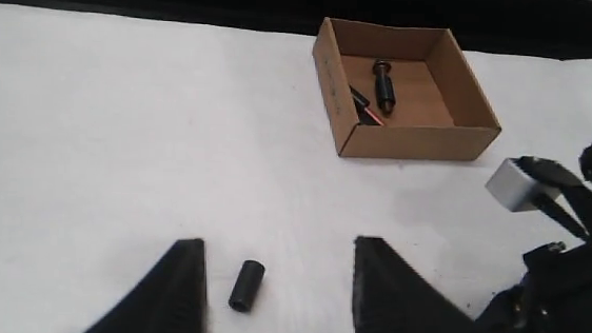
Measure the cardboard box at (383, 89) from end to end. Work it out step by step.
True size ~ 16.2 cm
Opposite edges: (320, 87), (482, 93)
Size in the image = sqrt((482 - 320)**2 + (93 - 87)**2) = 162 px
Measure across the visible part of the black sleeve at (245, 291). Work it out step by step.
True size ~ 3.7 cm
Opposite edges: (237, 311), (257, 262)
Size in the image = sqrt((257 - 237)**2 + (311 - 262)**2) = 53 px
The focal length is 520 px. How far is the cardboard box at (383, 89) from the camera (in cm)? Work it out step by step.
Distance = focal length * true size / size in the image = 520 * 16.2 / 162 = 52.0 cm
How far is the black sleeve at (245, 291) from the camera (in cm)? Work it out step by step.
Distance = focal length * true size / size in the image = 520 * 3.7 / 53 = 36.3 cm
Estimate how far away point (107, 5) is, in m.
0.59
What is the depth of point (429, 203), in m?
0.48
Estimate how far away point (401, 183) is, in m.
0.49
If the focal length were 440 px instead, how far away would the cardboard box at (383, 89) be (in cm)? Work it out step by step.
Distance = focal length * true size / size in the image = 440 * 16.2 / 162 = 44.0 cm
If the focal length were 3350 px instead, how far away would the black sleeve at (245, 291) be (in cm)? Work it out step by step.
Distance = focal length * true size / size in the image = 3350 * 3.7 / 53 = 233.9 cm
